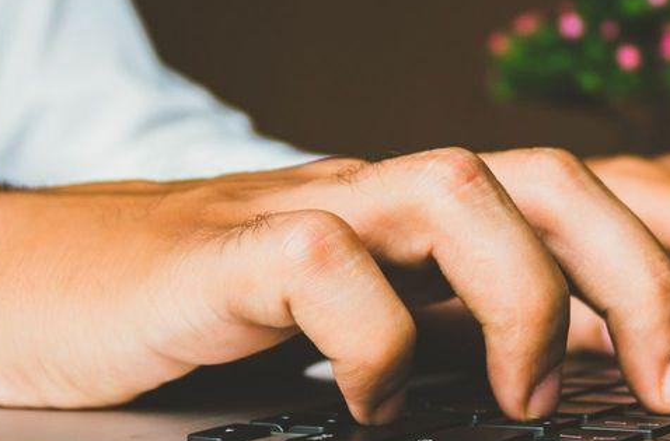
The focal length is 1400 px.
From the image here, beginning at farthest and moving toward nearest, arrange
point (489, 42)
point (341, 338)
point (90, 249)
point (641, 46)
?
point (489, 42), point (641, 46), point (90, 249), point (341, 338)

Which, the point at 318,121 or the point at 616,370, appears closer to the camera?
the point at 616,370

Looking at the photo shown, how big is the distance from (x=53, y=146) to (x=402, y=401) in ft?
1.96

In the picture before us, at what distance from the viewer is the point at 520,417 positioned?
41cm

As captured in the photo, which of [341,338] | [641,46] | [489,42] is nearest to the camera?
[341,338]

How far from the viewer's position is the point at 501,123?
245 cm

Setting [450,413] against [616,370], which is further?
[616,370]

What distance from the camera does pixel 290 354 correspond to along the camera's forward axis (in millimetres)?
529

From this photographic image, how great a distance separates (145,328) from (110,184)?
0.46 feet

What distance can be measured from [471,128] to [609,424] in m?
2.09

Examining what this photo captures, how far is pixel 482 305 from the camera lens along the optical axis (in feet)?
1.35

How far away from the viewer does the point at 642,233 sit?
0.44 metres

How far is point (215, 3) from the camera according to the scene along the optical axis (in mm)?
2623

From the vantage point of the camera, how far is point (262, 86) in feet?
8.55

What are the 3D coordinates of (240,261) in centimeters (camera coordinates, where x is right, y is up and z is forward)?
(-3, -1, 41)

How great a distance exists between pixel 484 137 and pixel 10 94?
154cm

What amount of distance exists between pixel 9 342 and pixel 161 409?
0.06 meters

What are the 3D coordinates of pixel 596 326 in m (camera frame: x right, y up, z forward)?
(0.12, -0.05, 0.63)

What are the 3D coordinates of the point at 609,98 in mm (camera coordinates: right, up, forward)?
(290, 129, 1482)

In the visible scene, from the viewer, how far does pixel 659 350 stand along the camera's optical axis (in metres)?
0.43

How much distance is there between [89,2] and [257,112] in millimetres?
1564

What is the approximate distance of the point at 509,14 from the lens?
2.46 m
